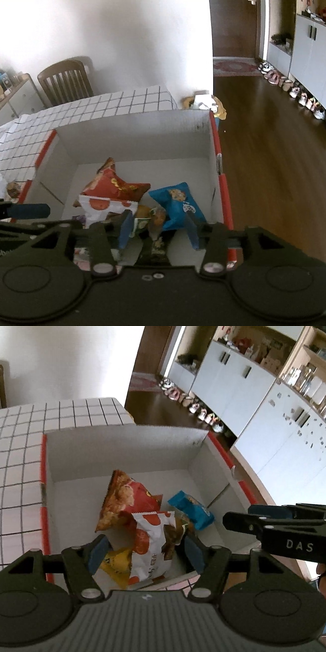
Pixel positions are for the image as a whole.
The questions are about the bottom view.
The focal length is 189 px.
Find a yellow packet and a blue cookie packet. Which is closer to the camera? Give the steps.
Yellow packet: pixel (116, 564), depth ≈ 21.9 cm
Blue cookie packet: pixel (192, 509), depth ≈ 29.4 cm
Depths: 21.9 < 29.4
Closer to the camera: yellow packet
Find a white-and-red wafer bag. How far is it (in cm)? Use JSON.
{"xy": [151, 544], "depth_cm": 20.9}
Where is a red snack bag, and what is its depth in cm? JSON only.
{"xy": [128, 501], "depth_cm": 23.5}
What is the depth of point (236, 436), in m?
1.858
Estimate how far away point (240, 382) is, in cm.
149.1
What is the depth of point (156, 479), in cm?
35.9
